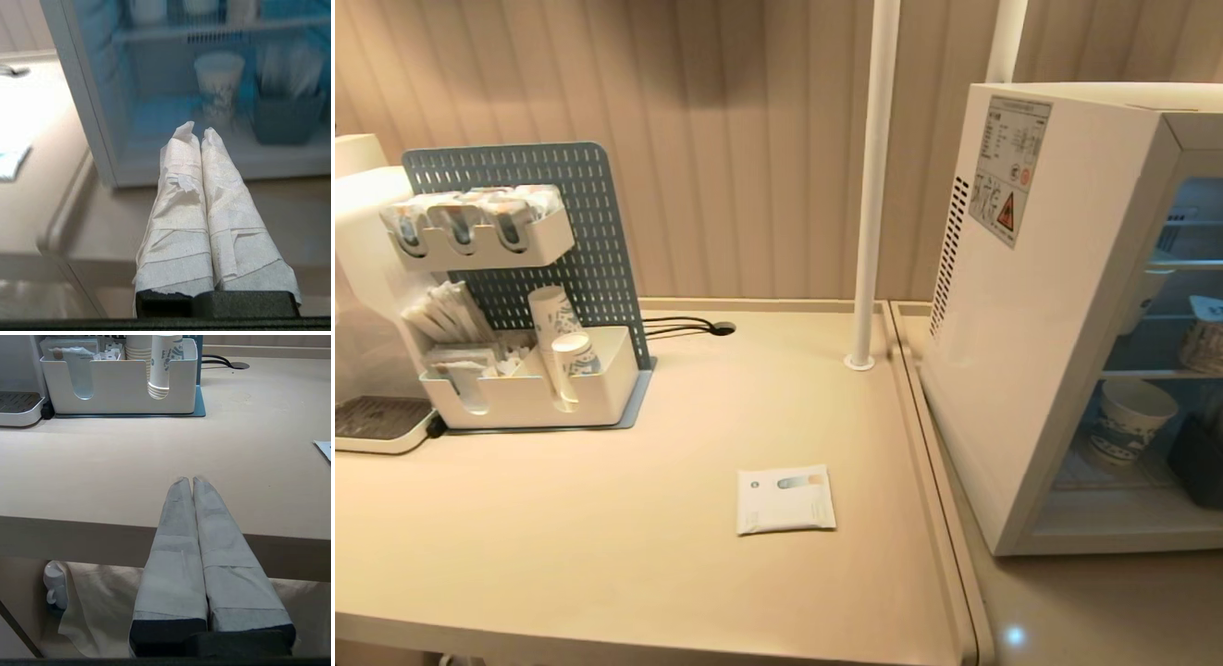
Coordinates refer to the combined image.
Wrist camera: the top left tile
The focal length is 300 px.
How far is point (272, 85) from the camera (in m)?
0.395
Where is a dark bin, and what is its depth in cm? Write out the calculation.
Position in the image: (286, 117)
Endpoints: (252, 122), (319, 118)
Size in the image = √((319 − 252)² + (122 − 118)²) = 67 px
True size ≈ 8.6 cm
Distance from the camera = focal length × true size / size in the image = 300 × 8.6 / 67 = 38.5 cm
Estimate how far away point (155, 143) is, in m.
0.466
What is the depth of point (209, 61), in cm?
45.3
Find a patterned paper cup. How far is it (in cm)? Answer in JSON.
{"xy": [218, 81], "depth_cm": 43.7}
